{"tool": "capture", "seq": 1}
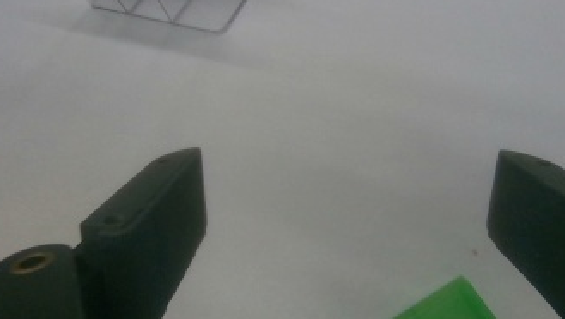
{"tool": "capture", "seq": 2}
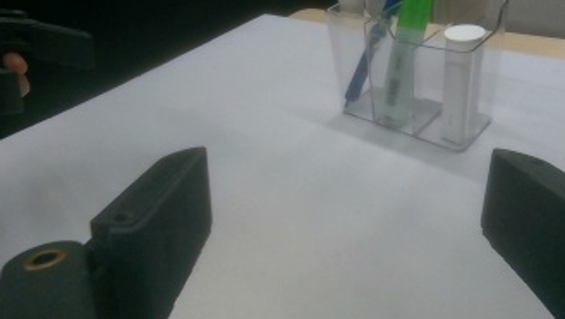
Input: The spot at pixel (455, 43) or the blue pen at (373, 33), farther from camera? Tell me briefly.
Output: Probably the blue pen at (373, 33).
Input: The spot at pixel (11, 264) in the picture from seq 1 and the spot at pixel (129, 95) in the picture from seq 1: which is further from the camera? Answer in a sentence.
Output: That would be the spot at pixel (129, 95) in the picture from seq 1.
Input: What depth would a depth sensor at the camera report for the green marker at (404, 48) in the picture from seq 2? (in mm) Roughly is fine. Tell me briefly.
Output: Maybe 263 millimeters.
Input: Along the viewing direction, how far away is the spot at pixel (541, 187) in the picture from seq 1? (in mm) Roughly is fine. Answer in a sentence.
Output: The spot at pixel (541, 187) in the picture from seq 1 sits about 73 millimeters away.
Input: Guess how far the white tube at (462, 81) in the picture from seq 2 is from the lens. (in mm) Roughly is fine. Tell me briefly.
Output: About 245 millimeters.
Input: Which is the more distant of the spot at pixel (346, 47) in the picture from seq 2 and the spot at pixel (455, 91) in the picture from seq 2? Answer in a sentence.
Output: My answer is the spot at pixel (346, 47) in the picture from seq 2.
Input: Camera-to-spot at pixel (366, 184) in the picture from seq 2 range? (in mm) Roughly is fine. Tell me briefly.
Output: Approximately 282 millimeters.
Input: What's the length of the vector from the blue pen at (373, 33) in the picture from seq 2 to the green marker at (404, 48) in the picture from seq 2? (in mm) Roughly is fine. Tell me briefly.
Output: Approximately 28 millimeters.
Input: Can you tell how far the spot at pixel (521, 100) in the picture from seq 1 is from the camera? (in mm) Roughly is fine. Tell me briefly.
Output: Roughly 199 millimeters.
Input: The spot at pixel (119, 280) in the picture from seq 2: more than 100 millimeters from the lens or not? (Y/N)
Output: N
